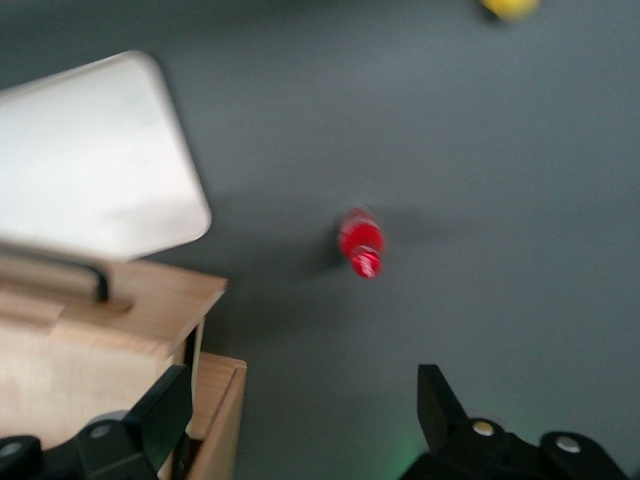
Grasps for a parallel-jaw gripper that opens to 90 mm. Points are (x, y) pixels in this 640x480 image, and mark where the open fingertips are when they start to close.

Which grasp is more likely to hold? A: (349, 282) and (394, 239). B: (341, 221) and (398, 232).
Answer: A

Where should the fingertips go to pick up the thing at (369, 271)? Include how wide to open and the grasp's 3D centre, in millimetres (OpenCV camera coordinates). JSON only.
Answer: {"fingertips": [[340, 256], [388, 243]], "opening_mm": 54, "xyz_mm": [44, 11, 427]}

